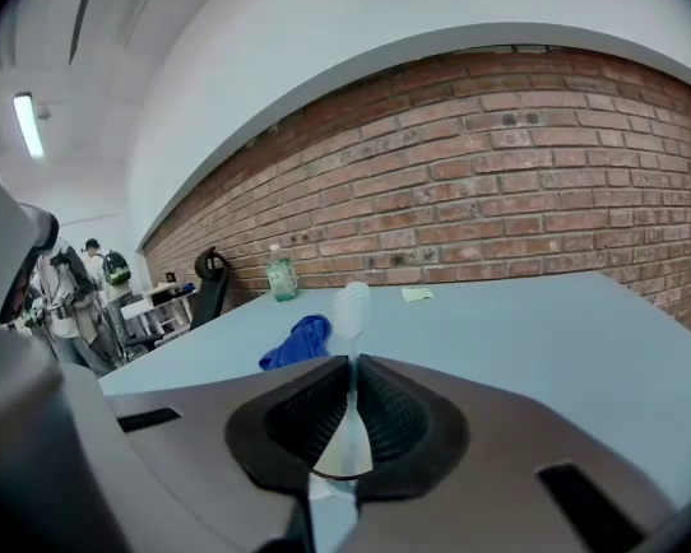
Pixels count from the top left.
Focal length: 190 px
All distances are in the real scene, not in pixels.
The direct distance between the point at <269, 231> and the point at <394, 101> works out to 0.70 meters.
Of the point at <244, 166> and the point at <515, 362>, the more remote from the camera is the point at <244, 166>.
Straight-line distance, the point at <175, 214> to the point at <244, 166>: 1.10 meters.
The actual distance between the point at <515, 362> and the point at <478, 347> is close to 0.07 meters.
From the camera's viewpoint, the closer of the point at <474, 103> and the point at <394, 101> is the point at <474, 103>.
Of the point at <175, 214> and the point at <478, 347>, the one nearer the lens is the point at <478, 347>.
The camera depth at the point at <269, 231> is 0.82 meters.
